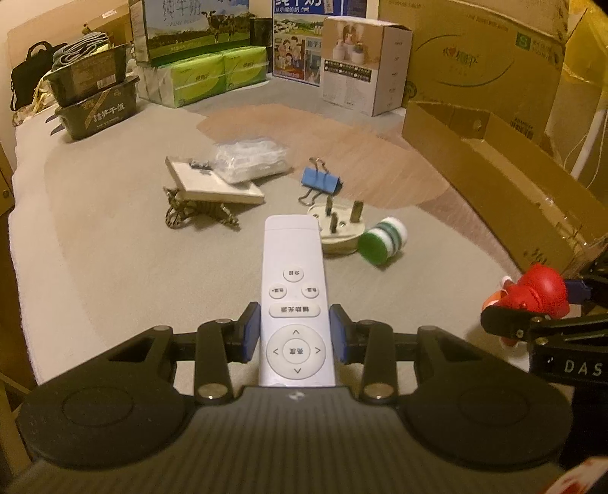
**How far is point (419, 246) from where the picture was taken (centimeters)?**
25.5 centimeters

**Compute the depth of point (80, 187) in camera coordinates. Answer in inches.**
12.3 inches

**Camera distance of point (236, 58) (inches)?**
21.1 inches

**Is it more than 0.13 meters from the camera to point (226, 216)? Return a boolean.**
true

